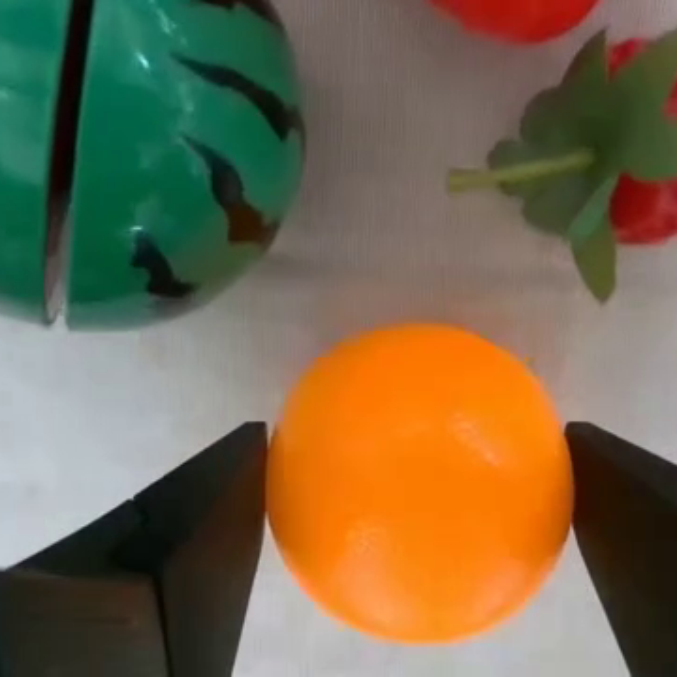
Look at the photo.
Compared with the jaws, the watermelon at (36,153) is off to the left.
